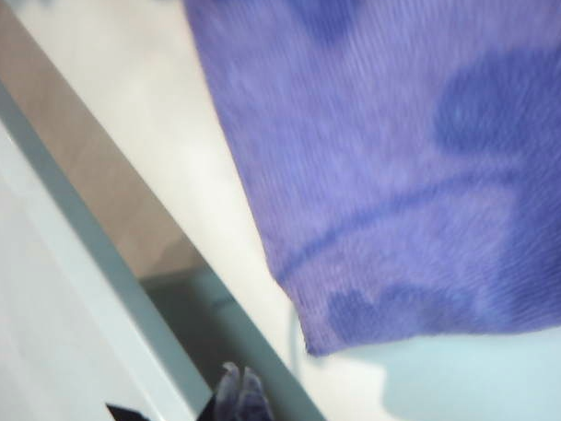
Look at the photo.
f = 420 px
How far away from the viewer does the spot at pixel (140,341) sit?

24.8 cm or so.

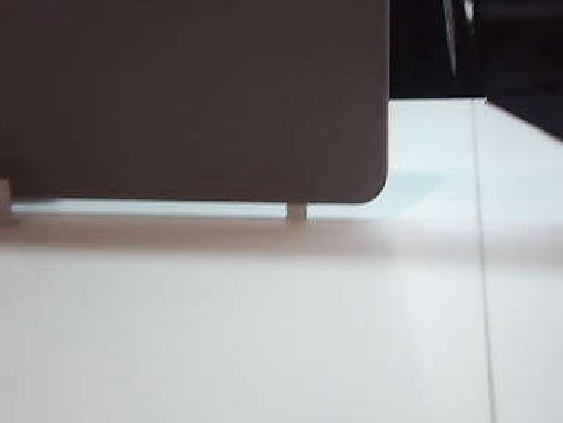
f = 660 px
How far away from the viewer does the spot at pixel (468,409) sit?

40.1 cm or so.

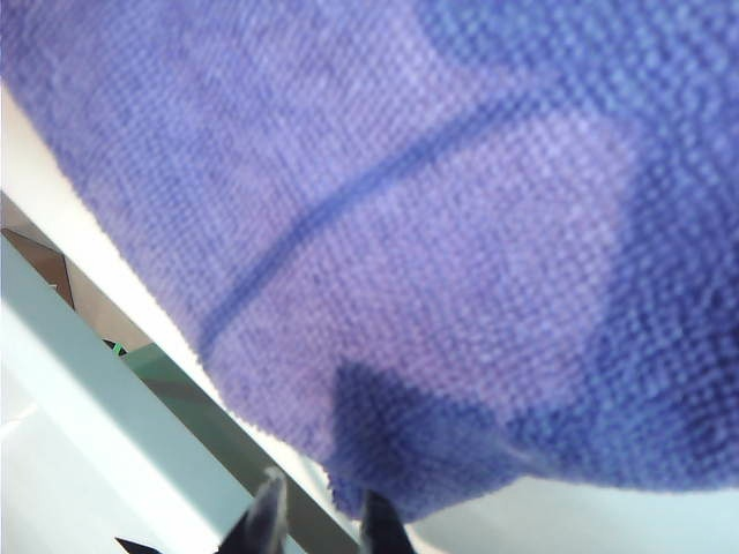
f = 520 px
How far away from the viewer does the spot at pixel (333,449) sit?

10.4 cm or so.

